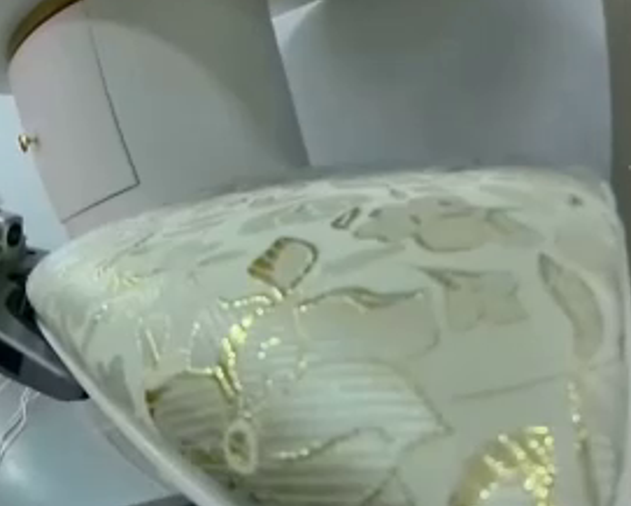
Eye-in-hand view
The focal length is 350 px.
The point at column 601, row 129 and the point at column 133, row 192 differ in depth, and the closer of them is the point at column 133, row 192.
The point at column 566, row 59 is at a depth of 467 millimetres.
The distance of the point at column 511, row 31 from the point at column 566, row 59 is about 104 millimetres.
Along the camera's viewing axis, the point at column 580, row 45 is 444 millimetres out.
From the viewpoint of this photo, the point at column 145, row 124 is 390 millimetres away.
